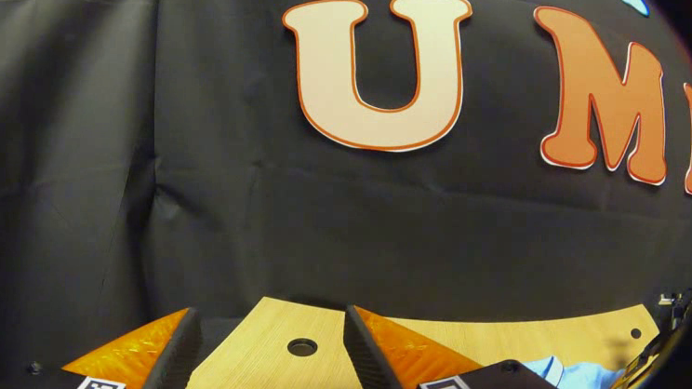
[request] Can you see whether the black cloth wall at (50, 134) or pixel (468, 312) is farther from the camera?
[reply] pixel (468, 312)
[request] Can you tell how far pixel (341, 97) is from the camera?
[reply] approx. 49.1 cm
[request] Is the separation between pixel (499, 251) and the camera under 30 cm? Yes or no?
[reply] no
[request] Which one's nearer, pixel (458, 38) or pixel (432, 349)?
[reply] pixel (432, 349)
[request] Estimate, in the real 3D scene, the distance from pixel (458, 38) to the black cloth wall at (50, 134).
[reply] approx. 69.3 cm
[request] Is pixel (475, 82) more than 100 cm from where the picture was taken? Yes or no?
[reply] no
